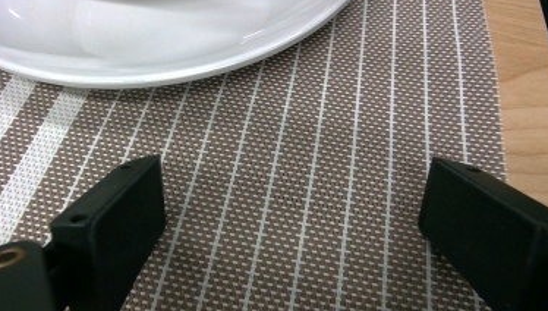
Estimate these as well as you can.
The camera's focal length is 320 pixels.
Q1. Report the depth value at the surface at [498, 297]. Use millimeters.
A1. roughly 66 millimeters

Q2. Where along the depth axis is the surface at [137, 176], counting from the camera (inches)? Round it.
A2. roughly 3 inches

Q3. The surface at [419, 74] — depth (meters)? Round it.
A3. roughly 0.13 meters

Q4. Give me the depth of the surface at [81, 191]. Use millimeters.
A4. roughly 102 millimeters

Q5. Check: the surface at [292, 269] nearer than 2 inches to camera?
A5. no

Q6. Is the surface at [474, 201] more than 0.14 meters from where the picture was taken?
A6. no

